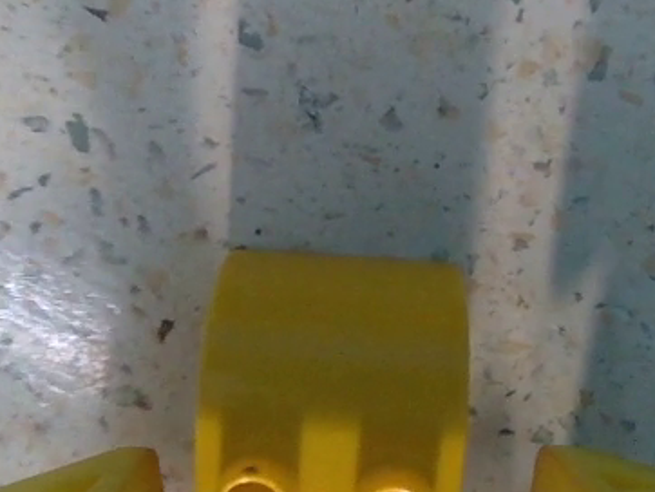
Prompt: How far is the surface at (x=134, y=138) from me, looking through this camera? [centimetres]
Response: 9.5cm.

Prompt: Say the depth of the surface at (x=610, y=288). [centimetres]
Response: 9.6cm.

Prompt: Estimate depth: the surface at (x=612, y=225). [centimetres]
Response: 9.4cm.

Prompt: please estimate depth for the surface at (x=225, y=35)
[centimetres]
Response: 9.1cm.

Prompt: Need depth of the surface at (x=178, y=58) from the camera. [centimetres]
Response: 9.2cm.

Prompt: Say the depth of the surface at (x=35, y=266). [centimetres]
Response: 10.0cm.

